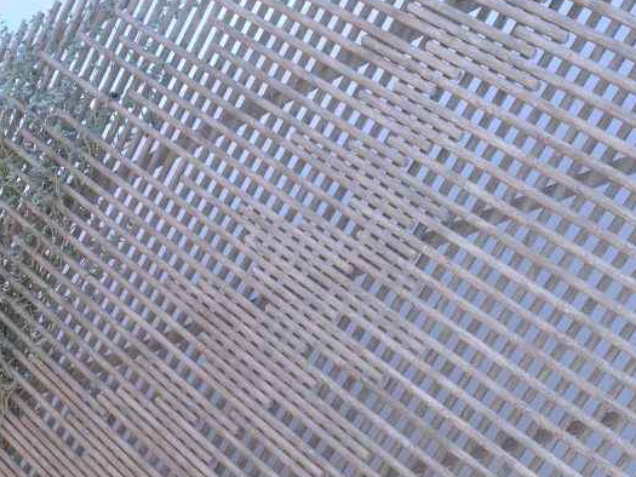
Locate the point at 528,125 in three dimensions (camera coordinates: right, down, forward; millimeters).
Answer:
(673, -336, 3510)

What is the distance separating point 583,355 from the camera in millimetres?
3103

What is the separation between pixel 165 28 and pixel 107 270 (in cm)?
102

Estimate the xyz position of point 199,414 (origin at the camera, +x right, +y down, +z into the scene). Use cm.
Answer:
(-46, 64, 391)

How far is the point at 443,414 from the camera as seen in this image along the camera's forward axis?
3302mm

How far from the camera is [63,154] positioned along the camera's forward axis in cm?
495

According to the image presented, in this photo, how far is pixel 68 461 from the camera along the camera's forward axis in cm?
425

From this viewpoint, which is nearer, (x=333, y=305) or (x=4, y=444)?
(x=333, y=305)

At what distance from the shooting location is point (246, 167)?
164 inches

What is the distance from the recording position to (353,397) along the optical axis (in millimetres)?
3536

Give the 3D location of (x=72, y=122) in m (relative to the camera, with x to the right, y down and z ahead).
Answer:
(-1.05, -0.44, 4.85)

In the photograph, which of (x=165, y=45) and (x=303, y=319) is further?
(x=165, y=45)

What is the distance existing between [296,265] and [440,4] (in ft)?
3.19

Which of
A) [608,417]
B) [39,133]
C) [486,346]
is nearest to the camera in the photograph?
[608,417]

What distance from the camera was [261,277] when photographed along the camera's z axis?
13.0ft

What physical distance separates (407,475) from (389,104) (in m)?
1.35

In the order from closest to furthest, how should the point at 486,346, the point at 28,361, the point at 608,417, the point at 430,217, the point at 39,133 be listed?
the point at 608,417 → the point at 486,346 → the point at 430,217 → the point at 28,361 → the point at 39,133

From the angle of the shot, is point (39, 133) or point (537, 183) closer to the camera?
point (537, 183)

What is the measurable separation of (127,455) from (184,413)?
34 cm

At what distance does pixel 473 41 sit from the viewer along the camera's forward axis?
3.75 m

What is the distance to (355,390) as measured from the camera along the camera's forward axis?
508 cm

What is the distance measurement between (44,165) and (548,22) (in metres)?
2.34

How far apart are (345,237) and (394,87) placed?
0.52 m
